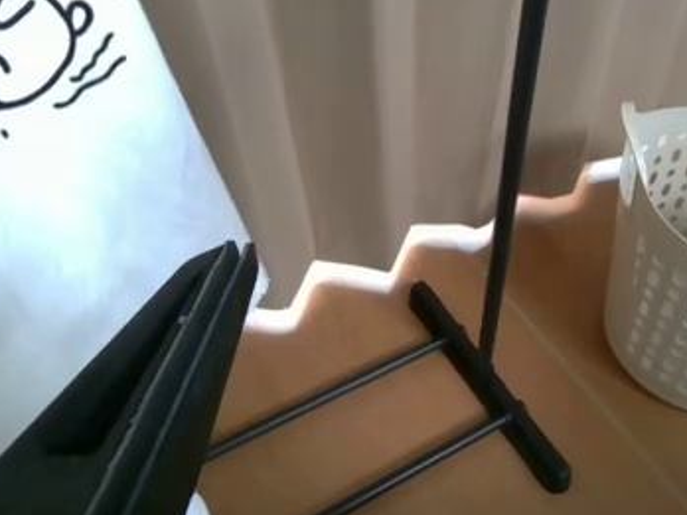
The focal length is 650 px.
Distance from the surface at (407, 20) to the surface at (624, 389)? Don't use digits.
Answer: sixty-four centimetres
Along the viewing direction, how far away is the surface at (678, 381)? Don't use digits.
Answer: eighty-six centimetres
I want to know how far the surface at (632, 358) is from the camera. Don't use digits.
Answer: ninety-two centimetres
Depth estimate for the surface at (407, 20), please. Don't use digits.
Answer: ninety centimetres
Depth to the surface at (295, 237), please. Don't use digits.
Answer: one hundred five centimetres
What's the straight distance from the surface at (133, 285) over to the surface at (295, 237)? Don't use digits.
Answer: fifty-one centimetres
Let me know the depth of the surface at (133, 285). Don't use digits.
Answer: fifty-five centimetres
